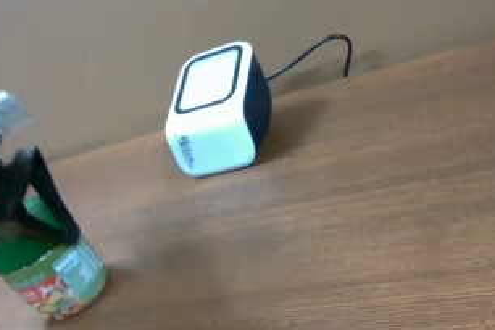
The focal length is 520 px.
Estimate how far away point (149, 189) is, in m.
0.561
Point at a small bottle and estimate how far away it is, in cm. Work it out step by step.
Position in the image: (50, 271)
Edge pixels: (17, 234), (90, 304)
Size in the image = √((90 − 17)² + (304 − 234)²) = 101 px
Physical size ≈ 8.0 cm
Depth = focal length × physical size ÷ size in the image = 520 × 8.0 ÷ 101 = 41.2 cm
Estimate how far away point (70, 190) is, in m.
0.645
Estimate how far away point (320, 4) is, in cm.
57.6
